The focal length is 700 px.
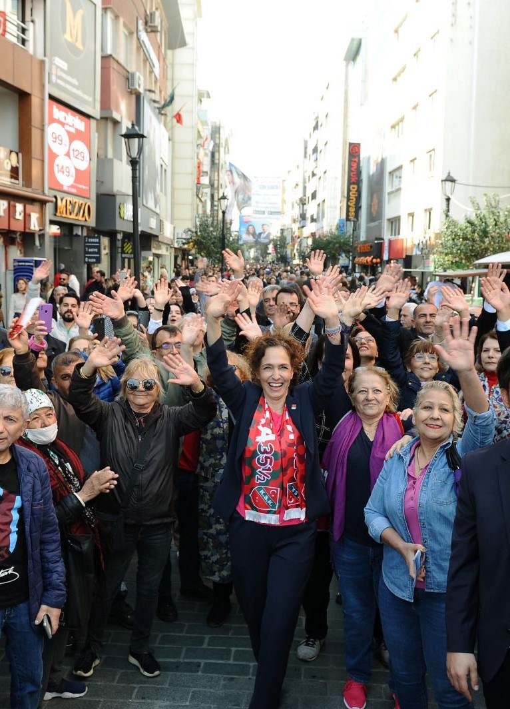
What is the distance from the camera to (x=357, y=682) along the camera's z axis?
165 inches

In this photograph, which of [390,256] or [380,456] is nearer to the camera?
[380,456]

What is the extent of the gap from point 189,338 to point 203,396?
793 millimetres

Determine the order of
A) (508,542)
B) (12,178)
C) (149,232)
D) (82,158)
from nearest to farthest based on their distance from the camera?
(508,542) < (12,178) < (82,158) < (149,232)

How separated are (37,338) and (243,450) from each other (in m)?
2.75

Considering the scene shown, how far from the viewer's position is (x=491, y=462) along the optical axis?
260cm

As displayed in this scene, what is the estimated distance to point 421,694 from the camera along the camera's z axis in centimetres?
369

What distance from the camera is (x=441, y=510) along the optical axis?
11.6 feet

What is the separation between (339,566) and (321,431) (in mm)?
931

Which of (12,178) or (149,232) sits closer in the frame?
(12,178)

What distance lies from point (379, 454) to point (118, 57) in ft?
94.1

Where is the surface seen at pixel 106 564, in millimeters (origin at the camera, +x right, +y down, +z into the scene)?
(-950, 1336, 4477)

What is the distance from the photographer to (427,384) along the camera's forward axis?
3.78 metres

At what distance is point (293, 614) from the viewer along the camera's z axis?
393 centimetres

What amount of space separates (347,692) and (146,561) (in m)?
1.47

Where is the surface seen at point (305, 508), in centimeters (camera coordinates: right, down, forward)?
(29, 88, 404)

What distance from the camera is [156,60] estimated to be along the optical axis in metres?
38.9

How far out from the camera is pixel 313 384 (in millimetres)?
4211

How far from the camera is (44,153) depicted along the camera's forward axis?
67.8 ft

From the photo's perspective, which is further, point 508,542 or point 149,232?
point 149,232

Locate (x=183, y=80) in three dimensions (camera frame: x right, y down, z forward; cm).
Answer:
(-587, -2246, 5750)

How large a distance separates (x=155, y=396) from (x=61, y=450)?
0.72 metres

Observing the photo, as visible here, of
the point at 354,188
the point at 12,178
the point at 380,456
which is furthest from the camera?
the point at 354,188
